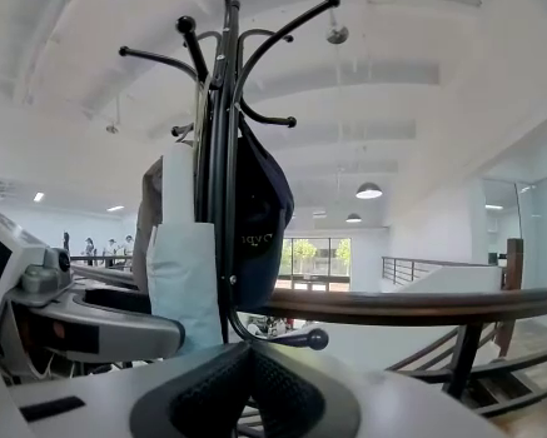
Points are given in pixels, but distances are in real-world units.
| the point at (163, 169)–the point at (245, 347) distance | 17.8 cm |
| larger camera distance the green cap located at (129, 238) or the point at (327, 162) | Not in frame |
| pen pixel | Not in this picture |
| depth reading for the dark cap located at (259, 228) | 26.8 cm |
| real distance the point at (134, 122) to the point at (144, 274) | 413.2 cm |
